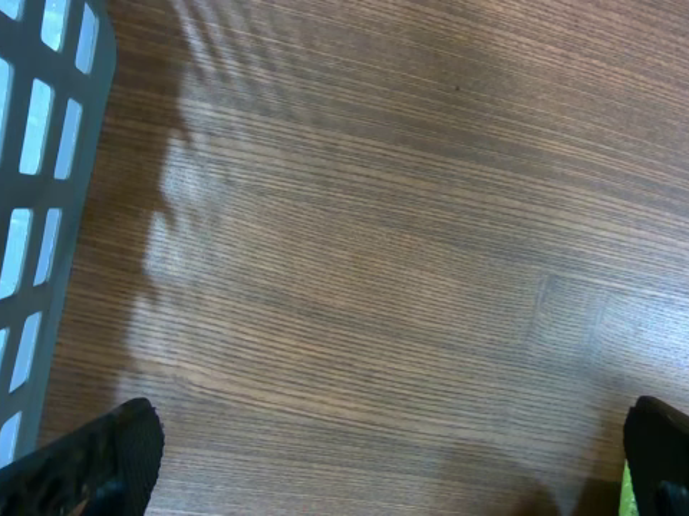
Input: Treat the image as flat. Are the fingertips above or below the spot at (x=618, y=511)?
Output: above
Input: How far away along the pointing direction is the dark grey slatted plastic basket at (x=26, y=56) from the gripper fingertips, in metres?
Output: 0.074
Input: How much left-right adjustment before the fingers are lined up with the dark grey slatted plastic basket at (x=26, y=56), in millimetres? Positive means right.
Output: -106
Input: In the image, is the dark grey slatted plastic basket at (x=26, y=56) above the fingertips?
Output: yes
